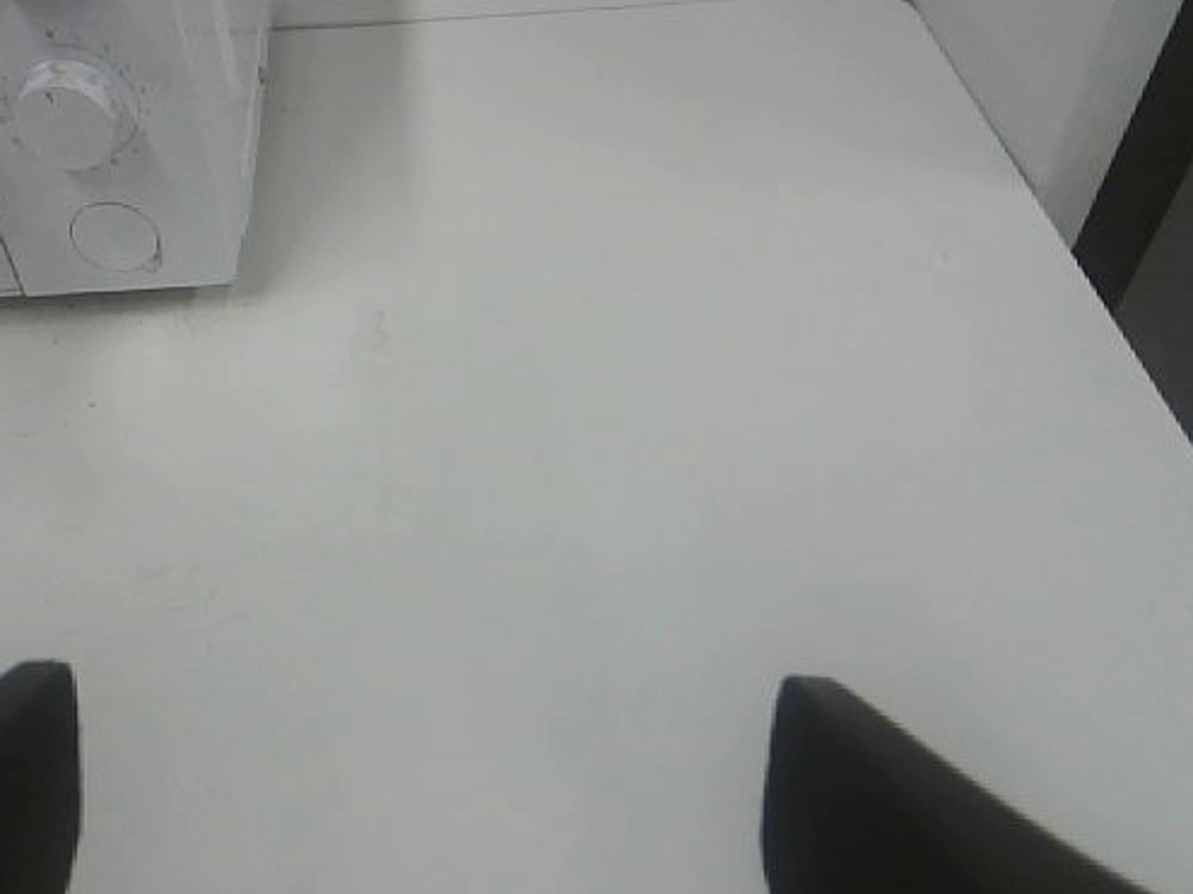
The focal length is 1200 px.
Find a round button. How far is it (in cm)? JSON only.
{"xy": [112, 232], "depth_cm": 49.4}
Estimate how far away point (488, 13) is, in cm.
68.4
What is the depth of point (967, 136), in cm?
58.4
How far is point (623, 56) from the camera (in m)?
0.646
